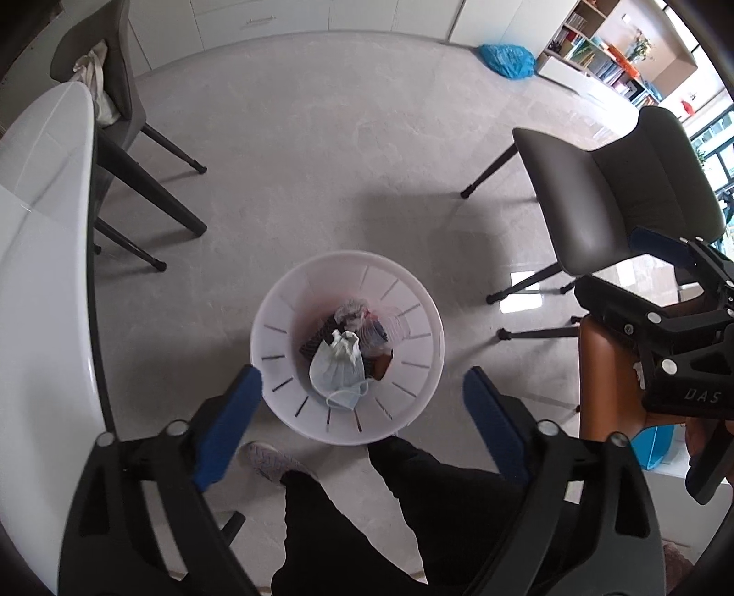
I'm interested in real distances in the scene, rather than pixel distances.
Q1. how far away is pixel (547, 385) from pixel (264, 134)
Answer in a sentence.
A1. In the real scene, pixel (264, 134) and pixel (547, 385) are separated by 156.4 cm, point to point.

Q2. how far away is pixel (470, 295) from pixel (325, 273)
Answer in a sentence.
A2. In the real scene, pixel (325, 273) and pixel (470, 295) are separated by 70.4 cm, point to point.

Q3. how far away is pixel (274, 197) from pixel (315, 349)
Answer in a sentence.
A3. In the real scene, pixel (315, 349) and pixel (274, 197) are separated by 66.2 cm, point to point.

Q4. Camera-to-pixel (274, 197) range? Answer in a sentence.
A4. From the look of it, pixel (274, 197) is 93.5 cm from the camera.

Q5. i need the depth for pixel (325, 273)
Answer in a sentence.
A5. Looking through the camera, pixel (325, 273) is about 40.9 cm away.

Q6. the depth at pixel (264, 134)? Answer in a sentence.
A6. Pixel (264, 134) lies at roughly 98.0 cm from the camera.

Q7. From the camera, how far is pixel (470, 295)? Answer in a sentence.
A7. The depth of pixel (470, 295) is 95.8 cm.

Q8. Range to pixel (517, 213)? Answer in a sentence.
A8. Along the camera's viewing axis, pixel (517, 213) is 105.5 cm out.

